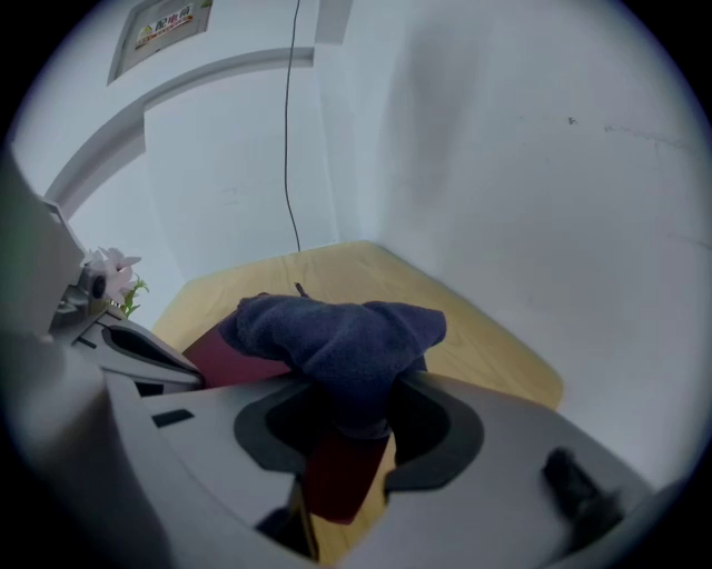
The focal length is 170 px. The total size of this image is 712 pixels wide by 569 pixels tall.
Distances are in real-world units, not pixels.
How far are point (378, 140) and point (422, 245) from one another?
0.307m

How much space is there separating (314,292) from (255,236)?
449mm

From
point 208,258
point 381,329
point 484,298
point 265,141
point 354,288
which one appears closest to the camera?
point 381,329

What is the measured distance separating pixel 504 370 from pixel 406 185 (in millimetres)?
377

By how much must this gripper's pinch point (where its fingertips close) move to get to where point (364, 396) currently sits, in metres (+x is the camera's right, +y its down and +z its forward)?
(0.011, 0.006, -0.028)

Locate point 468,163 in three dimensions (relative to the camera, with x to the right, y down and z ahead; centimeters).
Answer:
(16.3, -17.5, 18.6)

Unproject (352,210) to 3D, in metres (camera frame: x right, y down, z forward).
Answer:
(-0.018, -0.277, 0.604)

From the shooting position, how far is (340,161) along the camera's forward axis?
1.680 ft

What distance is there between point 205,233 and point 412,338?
753 mm

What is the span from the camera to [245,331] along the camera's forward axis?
0.298ft

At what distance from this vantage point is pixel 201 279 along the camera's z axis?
1.292 ft

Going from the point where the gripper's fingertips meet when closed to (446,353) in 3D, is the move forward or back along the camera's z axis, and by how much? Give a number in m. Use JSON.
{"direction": "forward", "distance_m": 0.078}

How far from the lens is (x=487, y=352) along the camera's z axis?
176mm

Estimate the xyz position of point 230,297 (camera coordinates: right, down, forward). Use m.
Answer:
(-0.268, 0.029, 0.309)

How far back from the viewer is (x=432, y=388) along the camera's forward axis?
0.220ft

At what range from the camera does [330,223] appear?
65.7 cm

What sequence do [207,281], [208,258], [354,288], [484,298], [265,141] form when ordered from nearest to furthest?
[484,298] < [354,288] < [207,281] < [265,141] < [208,258]

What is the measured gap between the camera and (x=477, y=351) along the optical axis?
0.180 m

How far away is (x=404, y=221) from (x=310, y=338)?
369mm

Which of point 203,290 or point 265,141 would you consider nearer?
point 203,290

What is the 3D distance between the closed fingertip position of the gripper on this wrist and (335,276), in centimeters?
26.7

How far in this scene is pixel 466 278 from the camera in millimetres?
255

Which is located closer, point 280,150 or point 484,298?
point 484,298

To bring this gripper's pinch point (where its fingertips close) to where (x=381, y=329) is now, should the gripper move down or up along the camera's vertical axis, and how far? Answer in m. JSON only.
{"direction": "up", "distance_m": 0.027}

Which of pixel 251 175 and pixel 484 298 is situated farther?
pixel 251 175

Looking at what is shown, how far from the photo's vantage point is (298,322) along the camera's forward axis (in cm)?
9.0

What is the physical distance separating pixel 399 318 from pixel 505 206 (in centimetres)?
21.3
